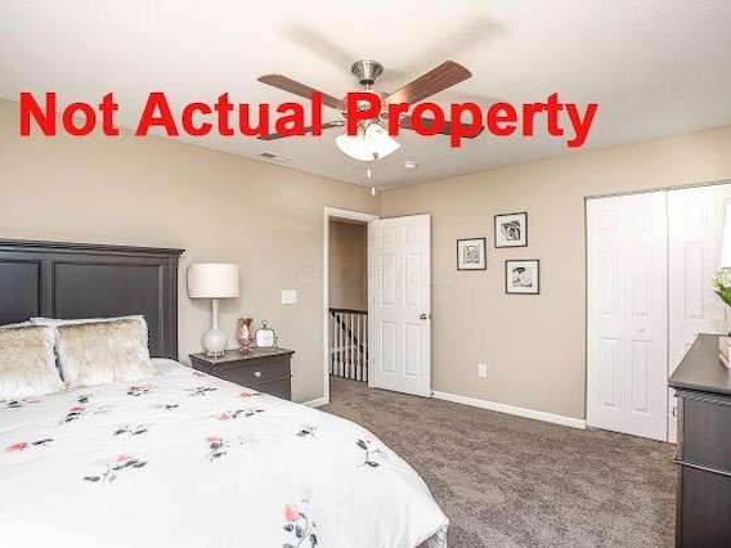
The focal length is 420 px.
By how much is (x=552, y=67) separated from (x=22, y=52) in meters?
2.67

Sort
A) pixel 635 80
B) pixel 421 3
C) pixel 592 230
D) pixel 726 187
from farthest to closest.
1. pixel 592 230
2. pixel 726 187
3. pixel 635 80
4. pixel 421 3

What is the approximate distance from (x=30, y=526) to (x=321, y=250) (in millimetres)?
3564

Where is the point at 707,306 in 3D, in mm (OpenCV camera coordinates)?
(2559, 246, 3092)

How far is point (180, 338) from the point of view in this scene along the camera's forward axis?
3.34 metres

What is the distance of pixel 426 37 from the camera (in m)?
1.95

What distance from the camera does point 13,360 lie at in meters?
2.08

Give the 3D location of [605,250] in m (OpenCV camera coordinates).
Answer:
(2.07, -0.20, 3.57)

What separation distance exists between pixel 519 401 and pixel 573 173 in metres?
2.19

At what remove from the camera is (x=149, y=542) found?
1039 mm

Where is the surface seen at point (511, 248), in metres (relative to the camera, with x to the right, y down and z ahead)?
(1.44, -0.25, 4.10)

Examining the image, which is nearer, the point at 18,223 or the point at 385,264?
the point at 18,223

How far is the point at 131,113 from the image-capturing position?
112 inches

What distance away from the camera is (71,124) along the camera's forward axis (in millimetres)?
2841

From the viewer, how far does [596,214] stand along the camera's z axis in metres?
3.61

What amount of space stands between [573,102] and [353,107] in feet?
5.10

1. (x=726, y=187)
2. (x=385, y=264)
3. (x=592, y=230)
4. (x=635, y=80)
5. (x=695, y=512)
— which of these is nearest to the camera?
(x=695, y=512)

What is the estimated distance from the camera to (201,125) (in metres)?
3.08

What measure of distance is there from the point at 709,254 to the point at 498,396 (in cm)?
214

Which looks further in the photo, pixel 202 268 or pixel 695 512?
pixel 202 268

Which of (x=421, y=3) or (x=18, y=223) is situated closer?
(x=421, y=3)

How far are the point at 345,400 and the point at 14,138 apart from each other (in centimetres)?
350

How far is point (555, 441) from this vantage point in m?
3.32
